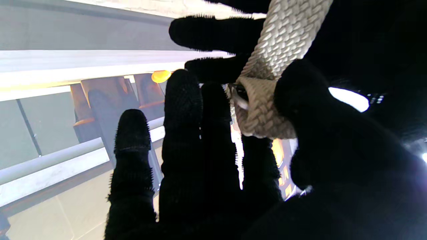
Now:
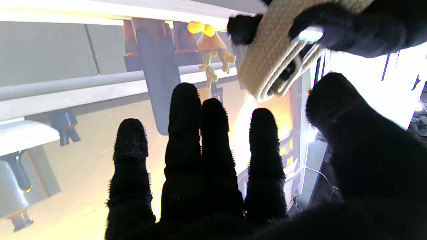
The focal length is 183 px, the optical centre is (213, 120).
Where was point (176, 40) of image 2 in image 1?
[140, 94]
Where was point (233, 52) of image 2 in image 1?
hidden
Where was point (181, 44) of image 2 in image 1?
[146, 97]
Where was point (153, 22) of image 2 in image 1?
[110, 80]
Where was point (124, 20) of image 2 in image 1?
[72, 85]
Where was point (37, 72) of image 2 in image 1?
out of view
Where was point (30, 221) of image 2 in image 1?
out of view
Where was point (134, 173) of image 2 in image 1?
on the gripper
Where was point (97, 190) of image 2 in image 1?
out of view
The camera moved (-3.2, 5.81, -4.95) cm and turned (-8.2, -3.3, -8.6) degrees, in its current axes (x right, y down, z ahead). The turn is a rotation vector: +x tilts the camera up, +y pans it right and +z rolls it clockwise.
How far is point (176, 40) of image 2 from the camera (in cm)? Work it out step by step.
In image 1: (140, 94)
Lens distortion: small
With the camera's turn undone = (140, 94) rotated by (8.2, 3.3, 8.6) degrees = (156, 57)
Parallax in x = 156 - 176 = -20 px
Pixels from centre = 156 - 213 = -57 px
Depth = (focal length * move right - pixels from centre * move ahead) / parallax = (183 * (-3.2) - (-57) * (-4.95)) / (-20) = (-585.6 - 282.15) / (-20) = -867.75 / (-20) = 43.4 cm
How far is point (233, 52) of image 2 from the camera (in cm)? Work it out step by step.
In image 1: hidden, so can't triangulate
Depth ≈ 57.3 cm
